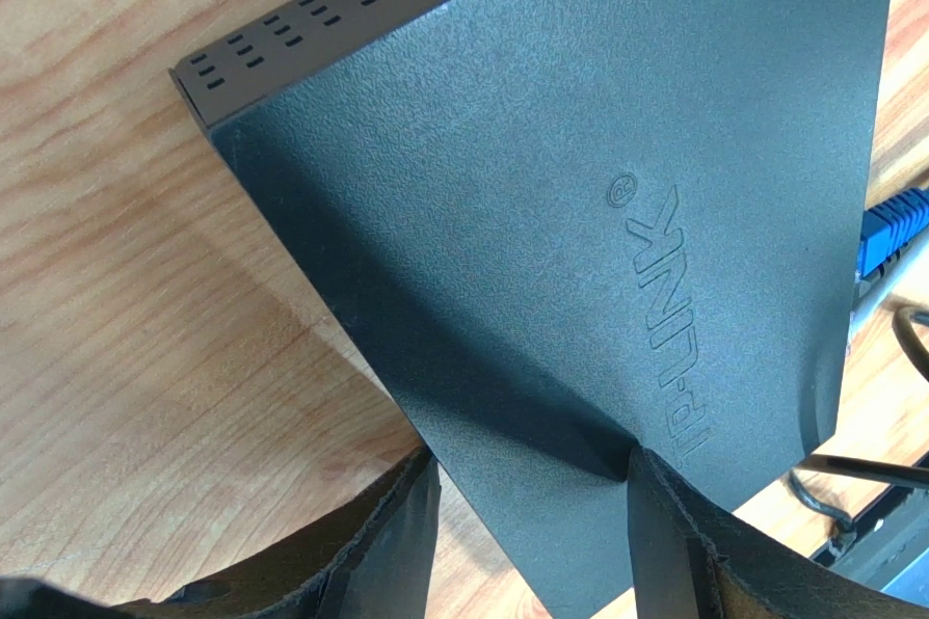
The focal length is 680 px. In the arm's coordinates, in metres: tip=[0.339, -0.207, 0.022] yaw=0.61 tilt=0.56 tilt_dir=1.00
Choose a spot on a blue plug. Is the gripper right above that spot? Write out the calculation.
Blue plug: at (894, 230)
Spot straight below the gripper: (530, 466)
Error right in the image ≈ 0.115 m
Error up in the image ≈ 0.028 m
Image right, in the arm's axes = (cos(yaw), sin(yaw)) = (cos(0.61), sin(0.61)) = (0.820, 0.573)
Image up, in the arm's axes = (-sin(yaw), cos(yaw)) = (-0.573, 0.820)
Move = error right × image right + error up × image up = 0.115 × (0.820, 0.573) + 0.028 × (-0.573, 0.820) = (0.078, 0.089) m
Goal = tip + move = (0.339, -0.207) + (0.078, 0.089) = (0.417, -0.118) m
Distance to move = √(0.078² + 0.089²) = 0.118 m
Lined up (within 0.02 m)? 0.118 ≥ 0.02, so no
